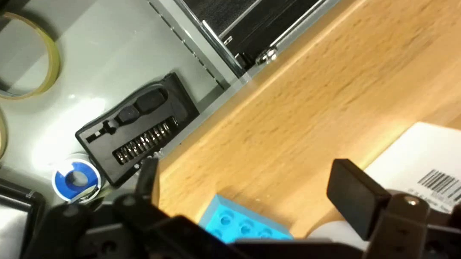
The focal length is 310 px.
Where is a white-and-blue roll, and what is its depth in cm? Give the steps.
Pixel: (70, 192)
Endpoints: (63, 161), (89, 200)
Apparent span = √((89 - 63)² + (200 - 161)²) = 47 px
Actual span ≈ 5.3 cm
Distance from the camera = focal length · actual span / apparent span = 310 · 5.3 / 47 = 35.0 cm
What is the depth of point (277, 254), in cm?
9.0
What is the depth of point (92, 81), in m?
0.348
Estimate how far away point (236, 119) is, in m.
0.217
